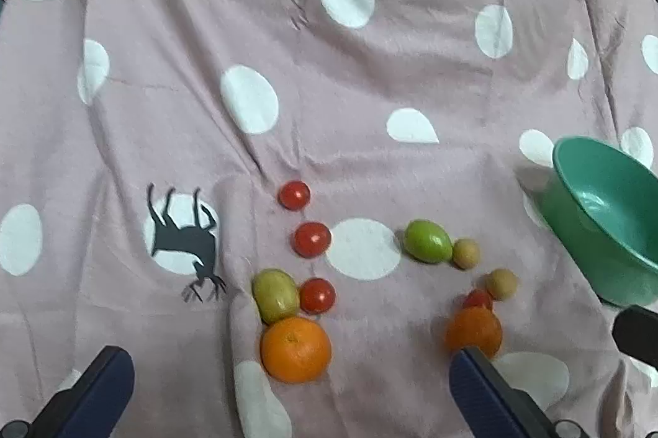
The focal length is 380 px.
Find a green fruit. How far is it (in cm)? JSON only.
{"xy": [275, 291], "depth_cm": 26.9}
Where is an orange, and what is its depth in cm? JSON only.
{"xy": [296, 350], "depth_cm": 23.3}
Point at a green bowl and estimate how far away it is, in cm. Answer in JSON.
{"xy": [606, 207], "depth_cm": 35.8}
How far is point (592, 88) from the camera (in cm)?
43.4
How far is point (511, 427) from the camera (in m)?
0.069
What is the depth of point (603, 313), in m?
0.232
